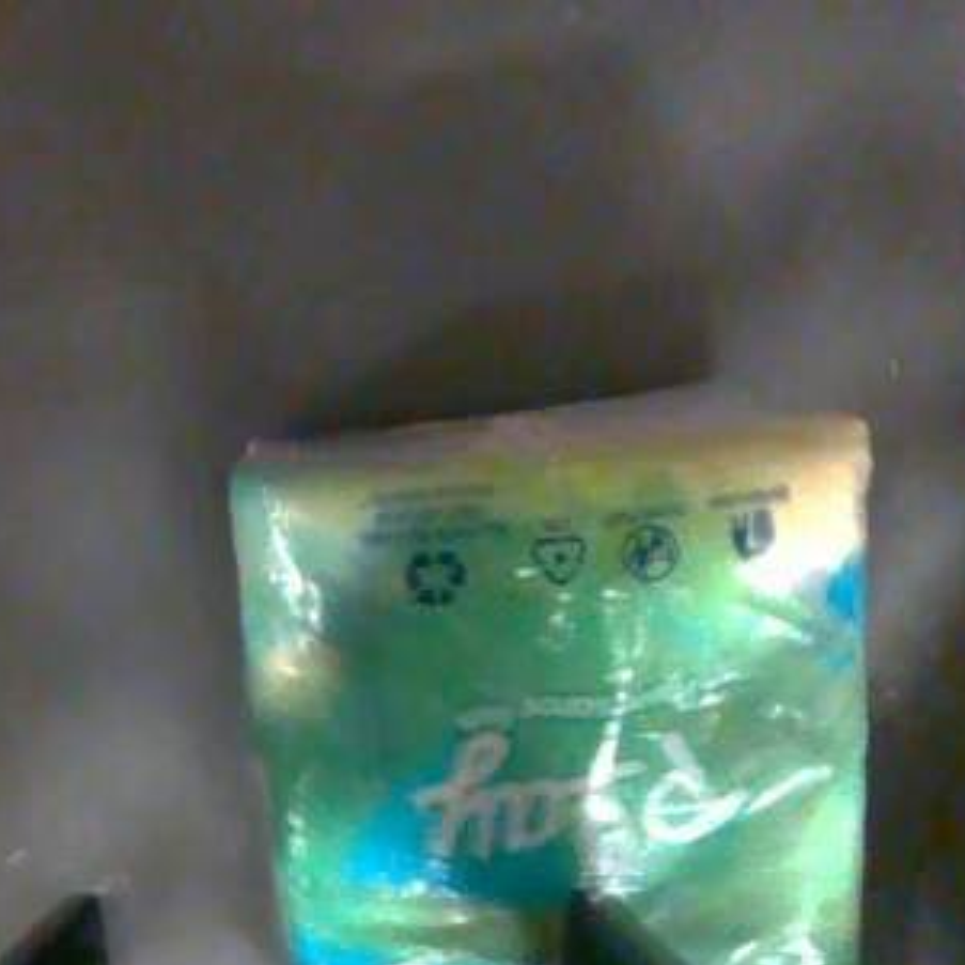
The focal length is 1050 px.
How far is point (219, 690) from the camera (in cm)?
11.0
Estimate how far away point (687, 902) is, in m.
0.089
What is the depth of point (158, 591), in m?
0.107
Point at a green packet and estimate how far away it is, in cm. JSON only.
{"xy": [597, 646], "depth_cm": 8.5}
